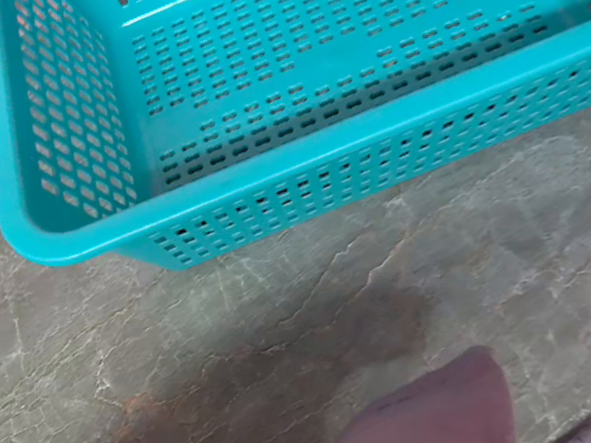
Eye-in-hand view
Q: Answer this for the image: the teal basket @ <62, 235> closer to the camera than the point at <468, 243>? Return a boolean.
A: true
